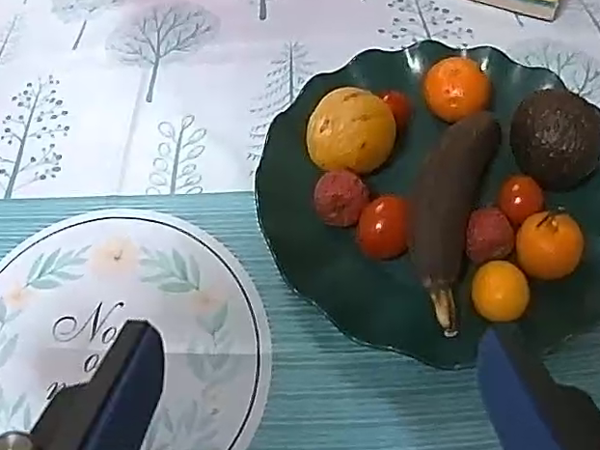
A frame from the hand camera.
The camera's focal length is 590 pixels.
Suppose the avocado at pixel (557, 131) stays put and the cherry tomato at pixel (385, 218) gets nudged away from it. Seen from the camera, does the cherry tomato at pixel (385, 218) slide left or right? left
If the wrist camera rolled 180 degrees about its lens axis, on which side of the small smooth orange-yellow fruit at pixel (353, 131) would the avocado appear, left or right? left
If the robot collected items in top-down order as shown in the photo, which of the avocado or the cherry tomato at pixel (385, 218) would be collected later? the cherry tomato
